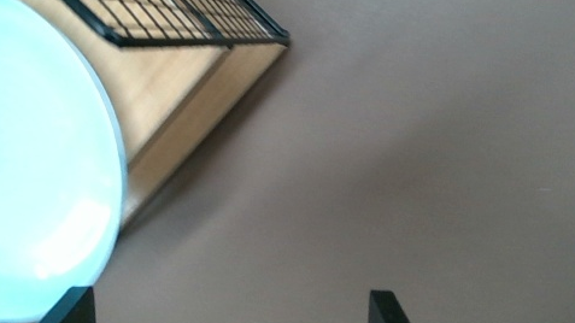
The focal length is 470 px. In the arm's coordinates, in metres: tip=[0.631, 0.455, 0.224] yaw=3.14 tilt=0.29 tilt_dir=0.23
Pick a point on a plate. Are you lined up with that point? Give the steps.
Plate: pixel (3, 150)
Where the gripper would land: (328, 154)
Offset right in the image ~ -0.160 m
Offset up in the image ~ 0.032 m
Image right, in the arm's axes = (cos(yaw), sin(yaw)) = (cos(3.14), sin(3.14)) = (-1.000, 0.002)
Image up, in the arm's axes = (-sin(yaw), cos(yaw)) = (-0.002, -1.000)
Move = offset right * image right + offset up * image up = -0.160 * (-1.000, 0.002) + 0.032 * (-0.002, -1.000) = (0.160, -0.032) m
New position = tip + move = (0.631, 0.455) + (0.160, -0.032) = (0.791, 0.423) m
Distance to move = sqrt(0.160**2 + (-0.032)**2) = 0.163 m
Lined up (within 0.02 m)? 0.163 >= 0.02, so no
